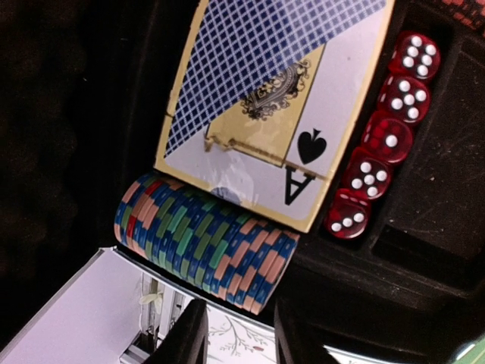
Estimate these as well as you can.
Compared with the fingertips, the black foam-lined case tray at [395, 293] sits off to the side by 8 cm right.
